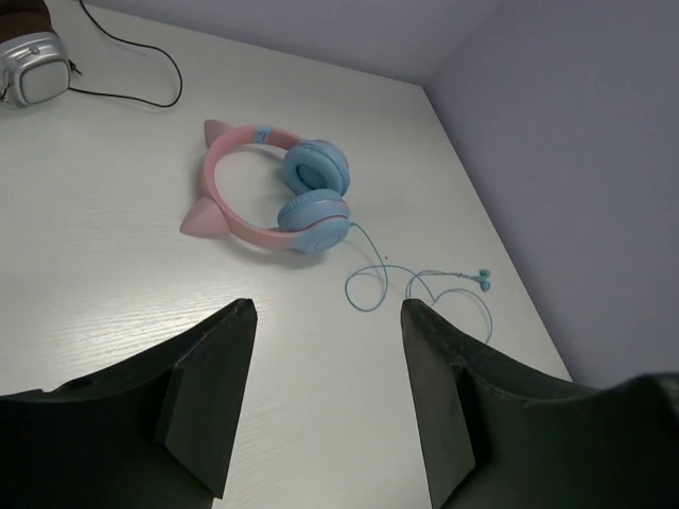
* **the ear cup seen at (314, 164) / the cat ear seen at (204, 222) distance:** 0.153 m
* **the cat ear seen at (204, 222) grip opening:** 0.048 m
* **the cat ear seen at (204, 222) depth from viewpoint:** 0.446 m
